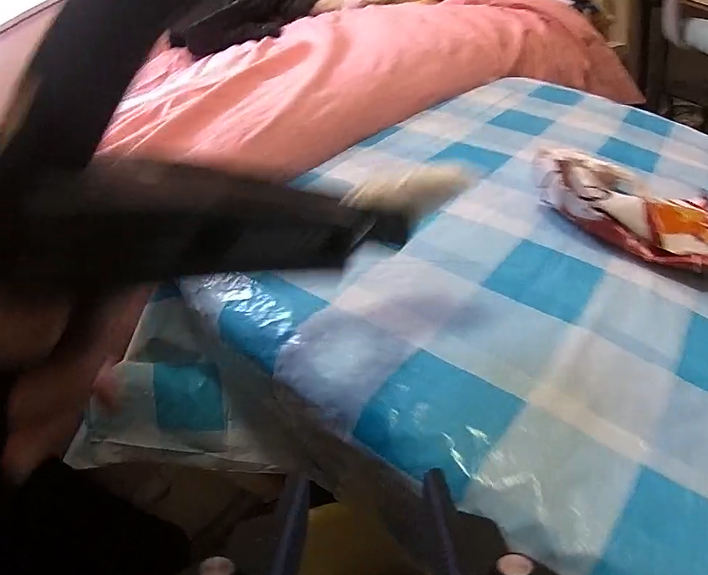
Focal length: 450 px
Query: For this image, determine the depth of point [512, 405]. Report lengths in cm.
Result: Point [512, 405] lies at roughly 17.0 centimeters from the camera.
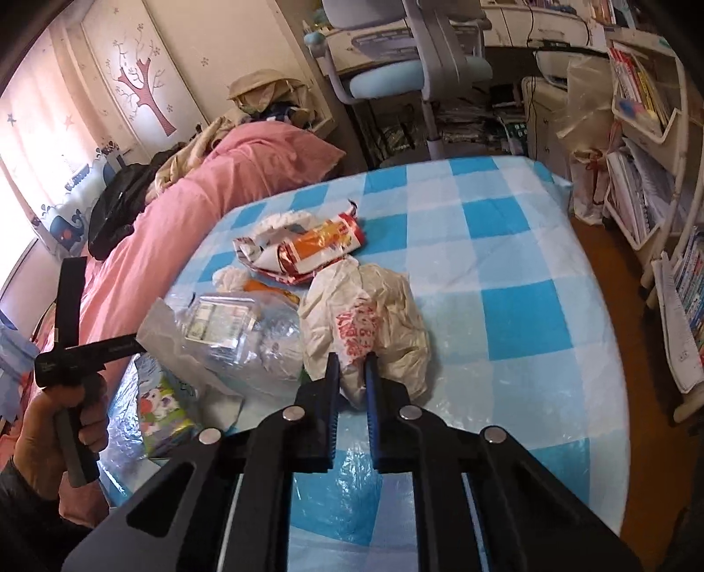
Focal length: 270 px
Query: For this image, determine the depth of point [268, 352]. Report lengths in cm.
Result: Point [268, 352] lies at roughly 13.7 centimeters from the camera.
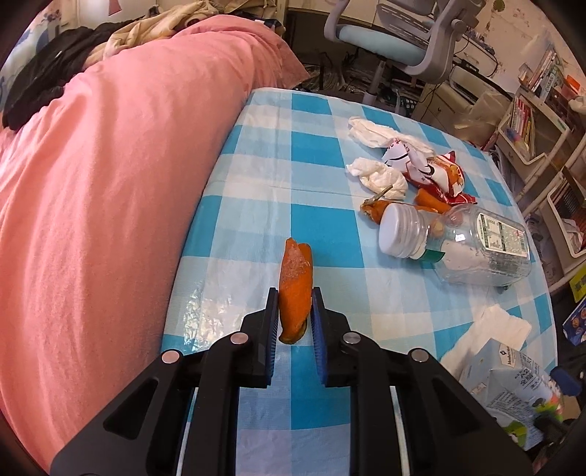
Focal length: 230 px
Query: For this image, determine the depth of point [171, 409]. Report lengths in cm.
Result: Point [171, 409] lies at roughly 4.5 centimeters from the camera.
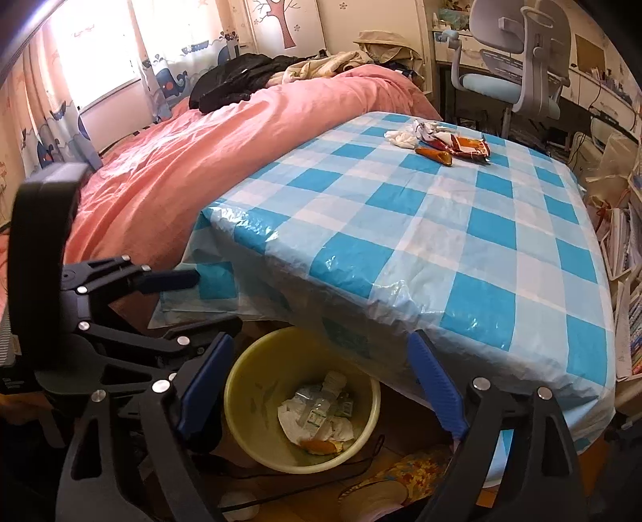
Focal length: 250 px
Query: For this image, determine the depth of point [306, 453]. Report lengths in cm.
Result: Point [306, 453] lies at roughly 40.2 centimeters from the camera.
